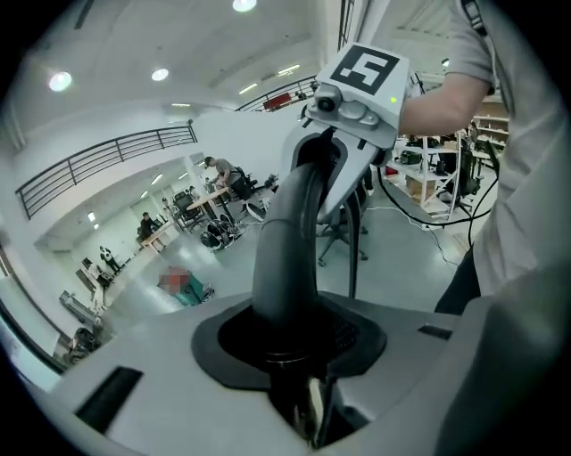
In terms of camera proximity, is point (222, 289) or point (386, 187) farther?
point (386, 187)

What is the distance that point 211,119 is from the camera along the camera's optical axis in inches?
154.53

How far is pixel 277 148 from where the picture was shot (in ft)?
13.78

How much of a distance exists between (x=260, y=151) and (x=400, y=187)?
426.7 centimetres

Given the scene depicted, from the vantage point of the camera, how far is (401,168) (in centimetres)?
182.3

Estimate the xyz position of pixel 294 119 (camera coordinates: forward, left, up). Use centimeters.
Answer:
(365.9, -26.6, 338.4)

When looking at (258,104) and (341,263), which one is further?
(258,104)

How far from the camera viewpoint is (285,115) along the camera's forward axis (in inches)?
142.52

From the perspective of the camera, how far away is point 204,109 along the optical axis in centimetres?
527.6

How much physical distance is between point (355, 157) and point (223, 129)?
227.60 inches

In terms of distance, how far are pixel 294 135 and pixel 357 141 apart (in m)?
0.07

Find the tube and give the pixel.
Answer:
(285, 259)

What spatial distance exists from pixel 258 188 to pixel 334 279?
4692mm

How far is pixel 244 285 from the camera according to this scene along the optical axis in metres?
1.32

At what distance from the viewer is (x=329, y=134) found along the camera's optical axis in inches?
5.24

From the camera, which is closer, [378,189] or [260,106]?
[378,189]

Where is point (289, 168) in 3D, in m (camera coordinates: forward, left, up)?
(0.148, -0.003, 0.065)

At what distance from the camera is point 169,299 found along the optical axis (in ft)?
4.49
